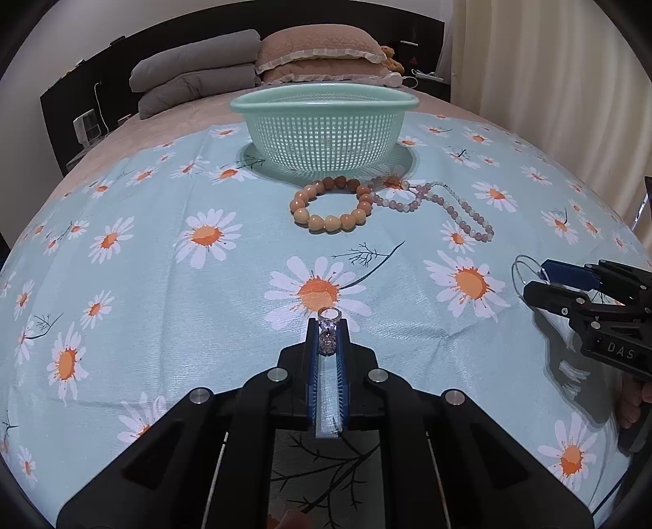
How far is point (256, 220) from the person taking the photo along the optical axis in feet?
0.621

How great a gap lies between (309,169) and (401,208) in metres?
0.093

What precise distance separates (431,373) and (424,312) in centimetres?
3.8

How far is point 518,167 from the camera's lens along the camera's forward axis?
1.011 feet

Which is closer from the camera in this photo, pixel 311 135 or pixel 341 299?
pixel 341 299

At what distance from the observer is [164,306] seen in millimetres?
136

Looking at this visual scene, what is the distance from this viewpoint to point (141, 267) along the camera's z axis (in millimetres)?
158

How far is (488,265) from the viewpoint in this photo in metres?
0.164

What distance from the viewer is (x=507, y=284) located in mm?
151

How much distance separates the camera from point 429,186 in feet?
0.759

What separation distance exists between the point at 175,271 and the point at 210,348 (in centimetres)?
7.0

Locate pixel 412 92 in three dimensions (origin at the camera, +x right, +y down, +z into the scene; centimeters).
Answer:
(36.8, -72.5, 82.4)

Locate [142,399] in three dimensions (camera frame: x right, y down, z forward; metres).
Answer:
(-0.099, 0.073, 0.094)

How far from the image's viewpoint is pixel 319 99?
1.031ft

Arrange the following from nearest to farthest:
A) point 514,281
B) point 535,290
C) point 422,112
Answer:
1. point 535,290
2. point 514,281
3. point 422,112

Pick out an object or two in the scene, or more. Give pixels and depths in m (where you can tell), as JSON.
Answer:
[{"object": "sparkling silver gemstone ring", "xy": [328, 322]}, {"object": "mint-green perforated plastic basket", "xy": [324, 134], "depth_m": 0.189}]

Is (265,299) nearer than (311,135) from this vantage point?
Yes

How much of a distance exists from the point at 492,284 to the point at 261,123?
0.228m
